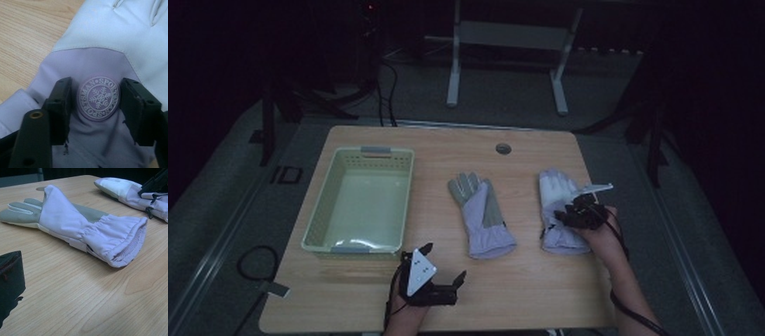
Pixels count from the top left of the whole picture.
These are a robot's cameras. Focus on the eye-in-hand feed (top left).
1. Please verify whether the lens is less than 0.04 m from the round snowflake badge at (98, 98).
no
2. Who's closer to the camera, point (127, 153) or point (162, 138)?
point (162, 138)
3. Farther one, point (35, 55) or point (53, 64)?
point (35, 55)
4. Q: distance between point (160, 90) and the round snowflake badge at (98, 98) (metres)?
0.049 m
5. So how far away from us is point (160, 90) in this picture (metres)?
0.110 m
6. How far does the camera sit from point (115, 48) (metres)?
0.120 m
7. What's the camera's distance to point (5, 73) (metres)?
0.134 m
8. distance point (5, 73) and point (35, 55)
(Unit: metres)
0.032 m
